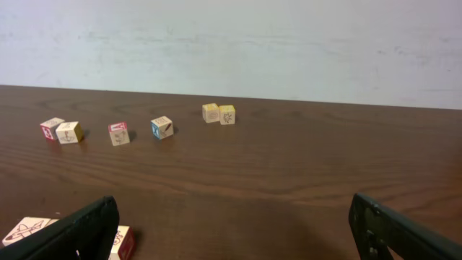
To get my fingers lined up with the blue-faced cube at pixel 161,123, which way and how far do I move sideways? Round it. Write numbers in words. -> Twelve centimetres to the left
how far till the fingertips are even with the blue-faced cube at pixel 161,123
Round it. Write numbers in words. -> Thirty-two centimetres
